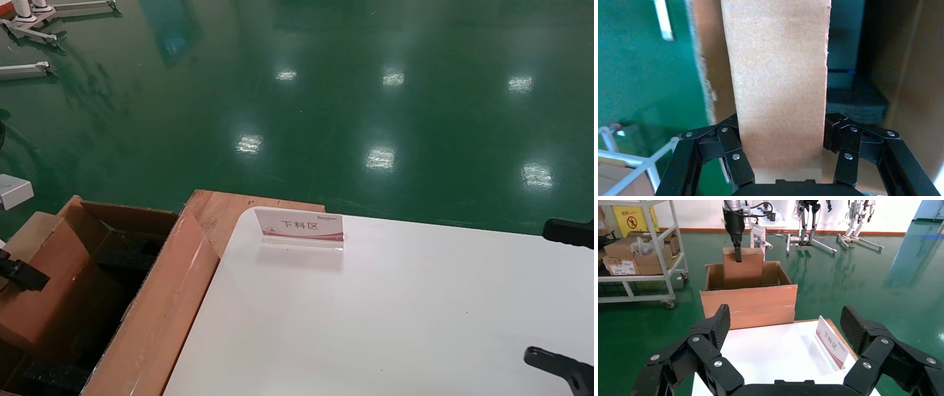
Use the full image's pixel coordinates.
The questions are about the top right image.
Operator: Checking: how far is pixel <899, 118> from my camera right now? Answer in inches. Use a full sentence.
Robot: The depth of pixel <899, 118> is 11.5 inches.
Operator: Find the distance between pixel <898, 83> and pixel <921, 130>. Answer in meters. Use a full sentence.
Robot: Pixel <898, 83> and pixel <921, 130> sit about 0.095 meters from each other.
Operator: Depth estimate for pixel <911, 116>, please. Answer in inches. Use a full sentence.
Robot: Pixel <911, 116> appears at a camera distance of 10.4 inches.
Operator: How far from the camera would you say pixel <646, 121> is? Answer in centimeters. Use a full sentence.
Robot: The range from the camera to pixel <646, 121> is 120.7 centimeters.
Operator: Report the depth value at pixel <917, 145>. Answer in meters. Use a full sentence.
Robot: Seen from the camera, pixel <917, 145> lies at a depth of 0.246 meters.
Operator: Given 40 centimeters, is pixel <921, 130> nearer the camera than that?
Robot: yes
